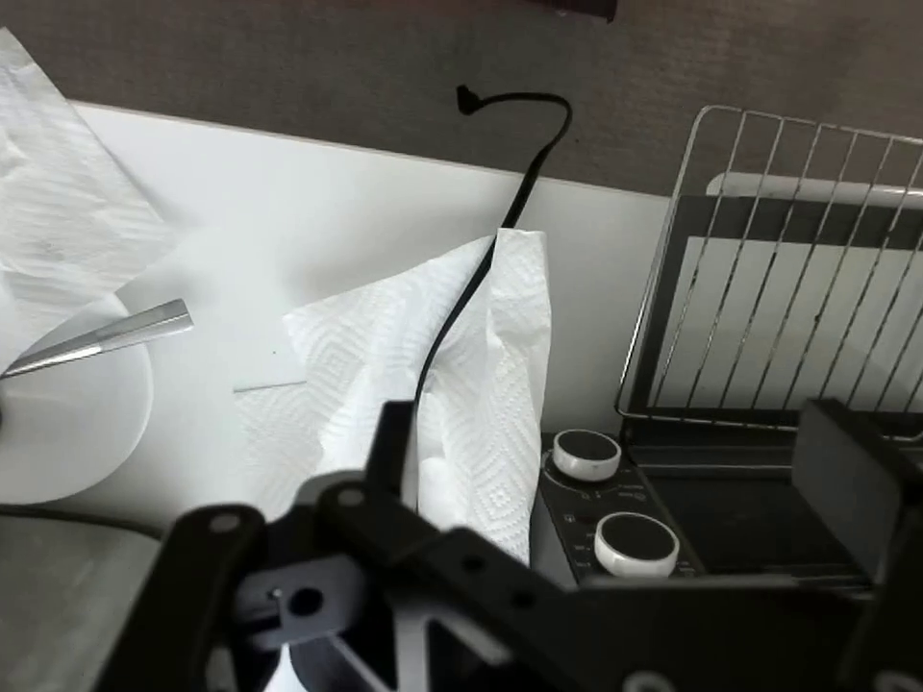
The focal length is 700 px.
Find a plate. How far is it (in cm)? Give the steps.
Pixel: (77, 405)
Opposite edges: (15, 378), (47, 500)
Apparent span = sqrt((47 - 15)^2 + (500 - 378)^2) = 126 px
Physical span: about 8.3 cm
Depth = focal length * physical span / apparent span = 700 * 8.3 / 126 = 46.1 cm
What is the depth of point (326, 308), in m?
0.436
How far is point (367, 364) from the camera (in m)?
0.440
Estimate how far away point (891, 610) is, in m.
0.083
